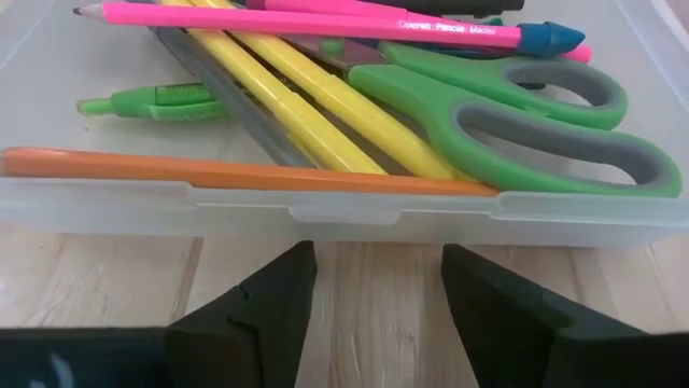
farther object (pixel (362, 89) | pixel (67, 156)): Pixel (362, 89).
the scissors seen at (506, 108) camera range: 0.098 metres.
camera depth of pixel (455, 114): 0.094 metres.
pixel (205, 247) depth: 0.108 metres.
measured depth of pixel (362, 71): 0.106 metres.
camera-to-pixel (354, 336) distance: 0.097 metres.
